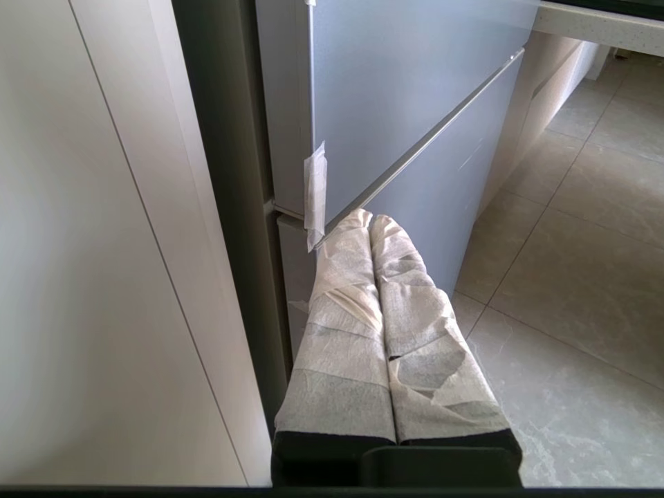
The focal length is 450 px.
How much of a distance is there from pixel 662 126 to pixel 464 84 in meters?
2.04

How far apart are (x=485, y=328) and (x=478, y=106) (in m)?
0.79

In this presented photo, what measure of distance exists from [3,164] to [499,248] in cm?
147.9

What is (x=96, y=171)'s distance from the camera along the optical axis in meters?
0.28

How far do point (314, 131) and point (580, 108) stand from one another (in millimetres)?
2253

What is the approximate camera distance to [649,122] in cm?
210.6

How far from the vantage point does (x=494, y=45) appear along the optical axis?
0.63 metres

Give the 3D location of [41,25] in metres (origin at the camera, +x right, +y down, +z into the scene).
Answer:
(-0.145, -0.112, 0.225)

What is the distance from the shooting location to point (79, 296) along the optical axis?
315 millimetres

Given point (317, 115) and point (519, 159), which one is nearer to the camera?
point (317, 115)

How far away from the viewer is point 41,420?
331 mm

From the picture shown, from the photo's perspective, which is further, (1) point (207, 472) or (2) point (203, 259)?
(1) point (207, 472)

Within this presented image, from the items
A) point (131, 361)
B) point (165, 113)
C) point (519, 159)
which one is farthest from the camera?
point (519, 159)

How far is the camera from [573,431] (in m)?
1.10

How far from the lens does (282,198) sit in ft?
1.36

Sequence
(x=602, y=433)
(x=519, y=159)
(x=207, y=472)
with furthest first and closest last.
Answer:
(x=519, y=159), (x=602, y=433), (x=207, y=472)

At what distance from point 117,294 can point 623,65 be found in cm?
291.8

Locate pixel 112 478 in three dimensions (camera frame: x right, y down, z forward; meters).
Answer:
(-0.212, 0.222, 0.429)

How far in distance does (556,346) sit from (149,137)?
1.26 meters

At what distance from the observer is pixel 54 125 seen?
25.1 centimetres

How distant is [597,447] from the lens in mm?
1072

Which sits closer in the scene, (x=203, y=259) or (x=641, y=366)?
(x=203, y=259)

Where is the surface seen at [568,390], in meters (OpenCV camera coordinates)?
(0.616, 0.369, 1.175)
